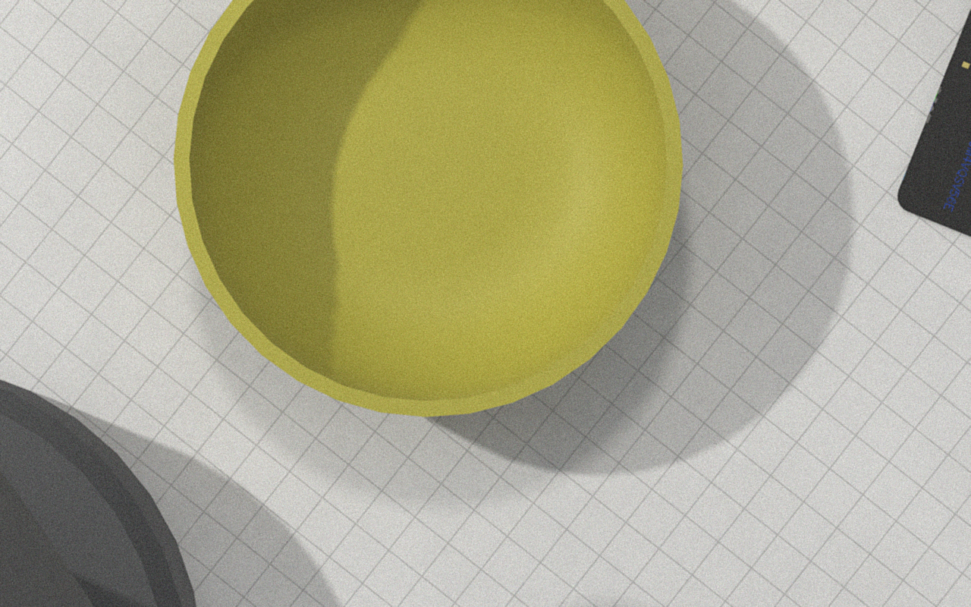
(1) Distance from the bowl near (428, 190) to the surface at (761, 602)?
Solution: 10.5 centimeters
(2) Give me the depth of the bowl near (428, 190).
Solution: 62.0 centimeters
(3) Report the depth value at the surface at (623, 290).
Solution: 60.1 centimeters
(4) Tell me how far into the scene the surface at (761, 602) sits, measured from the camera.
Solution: 62.3 centimeters
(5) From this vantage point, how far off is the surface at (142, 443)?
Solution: 62.3 centimeters
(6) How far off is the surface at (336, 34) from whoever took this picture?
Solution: 61.8 centimeters
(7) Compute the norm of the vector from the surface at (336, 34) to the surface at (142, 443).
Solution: 9.0 centimeters
